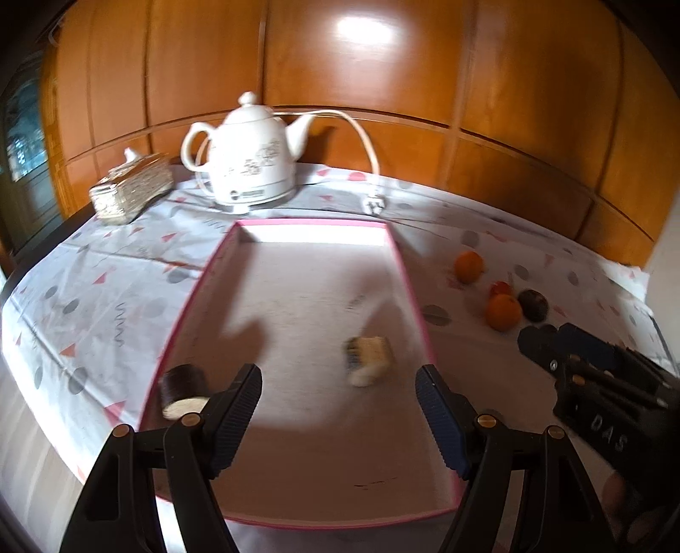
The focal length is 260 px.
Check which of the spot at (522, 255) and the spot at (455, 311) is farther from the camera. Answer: spot at (522, 255)
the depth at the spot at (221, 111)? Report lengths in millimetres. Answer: 440
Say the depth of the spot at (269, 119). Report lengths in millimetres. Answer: 328
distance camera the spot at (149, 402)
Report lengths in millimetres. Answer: 125
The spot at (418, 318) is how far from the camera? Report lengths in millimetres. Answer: 197
